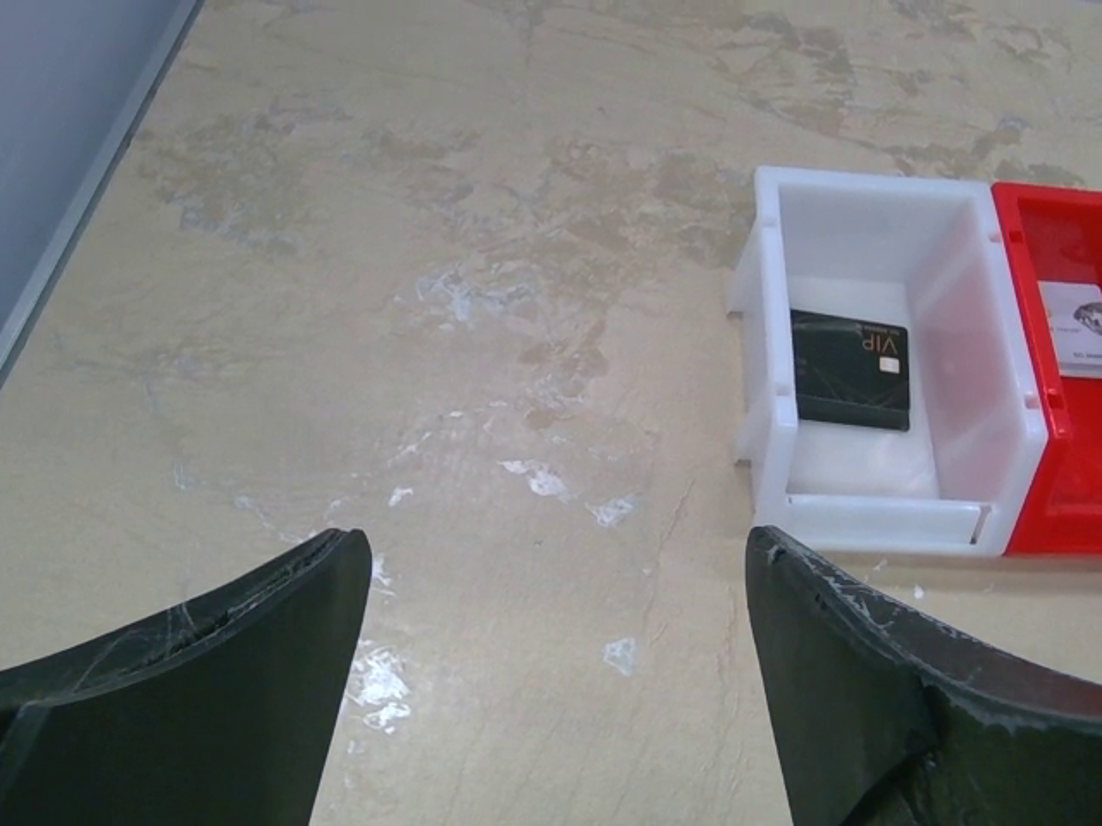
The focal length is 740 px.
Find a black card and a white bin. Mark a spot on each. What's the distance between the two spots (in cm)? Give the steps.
Black card: at (853, 369), depth ≈ 40.5 cm
White bin: at (873, 248), depth ≈ 40.2 cm
Gap in the image plane ≈ 6.6 cm
Depth gap = 40.5 − 40.2 = 0.3 cm
Distance = √(gap in the image plane² + depth gap²) = √(6.6² + 0.3²) = 6.6 cm
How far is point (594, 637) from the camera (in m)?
0.348
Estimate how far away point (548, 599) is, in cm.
35.3
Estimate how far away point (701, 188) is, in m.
0.458
